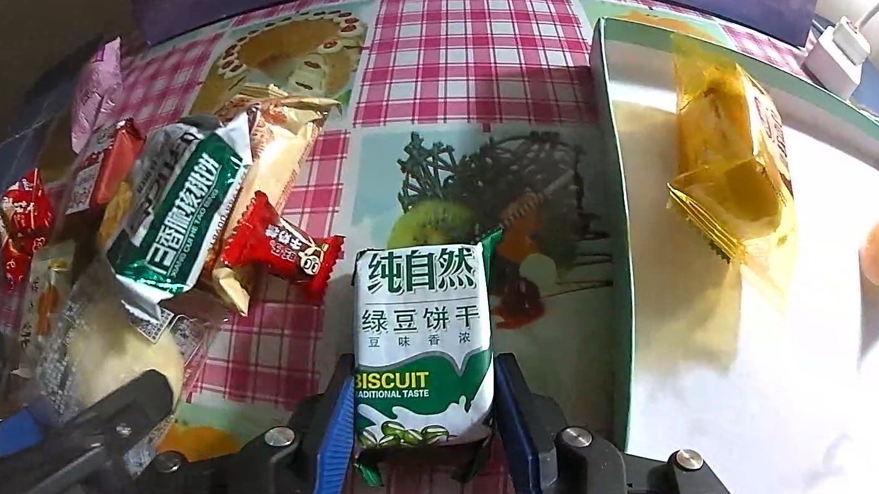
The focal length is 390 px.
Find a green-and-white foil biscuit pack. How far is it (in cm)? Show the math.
Location: (424, 357)
Opposite edges: (425, 246), (425, 445)
Apparent size = 445 - 246 = 199 px
Physical size ~ 5.7 cm
Depth = focal length * physical size / apparent size = 390 * 5.7 / 199 = 11.2 cm
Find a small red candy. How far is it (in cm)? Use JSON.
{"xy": [264, 237], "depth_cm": 12.9}
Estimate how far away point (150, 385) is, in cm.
10.5
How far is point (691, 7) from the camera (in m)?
0.186
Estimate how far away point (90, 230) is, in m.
0.170
